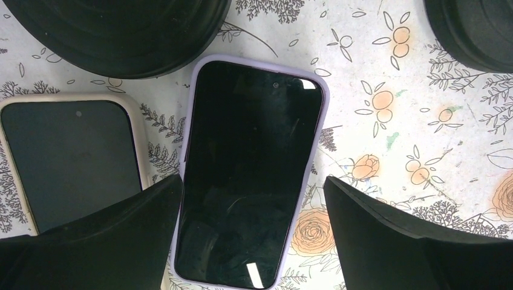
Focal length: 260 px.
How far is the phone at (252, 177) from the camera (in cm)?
15.4
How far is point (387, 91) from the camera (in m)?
0.154
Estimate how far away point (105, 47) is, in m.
0.126
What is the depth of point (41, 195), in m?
0.153
